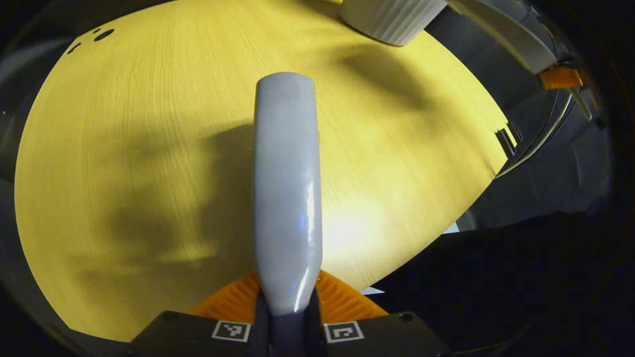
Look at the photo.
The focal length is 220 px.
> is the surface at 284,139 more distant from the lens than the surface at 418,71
Nope.
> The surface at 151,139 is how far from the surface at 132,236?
11.1 centimetres.
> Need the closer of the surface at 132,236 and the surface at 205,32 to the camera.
The surface at 132,236.
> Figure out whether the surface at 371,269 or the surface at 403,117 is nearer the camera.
The surface at 371,269.
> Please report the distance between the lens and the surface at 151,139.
16.2 centimetres.
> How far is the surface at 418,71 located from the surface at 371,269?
41.6 centimetres.
